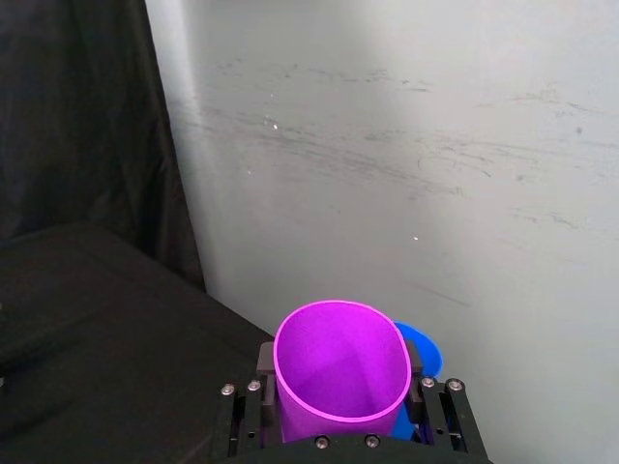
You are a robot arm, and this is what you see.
* **the surface at (201, 200) depth value (cm):** 102.7
* **the surface at (541, 181) depth from viewpoint (cm):** 49.5
* **the surface at (234, 121) depth value (cm):** 83.2
* **camera depth of the surface at (230, 65) (cm):** 78.2
* **measured depth of the surface at (278, 96) (cm):** 72.8
* **excess range of the surface at (522, 383) relative to the surface at (250, 418) (cm):** 48.8
* **dist the surface at (230, 65) to the surface at (201, 200) (cm):** 37.9
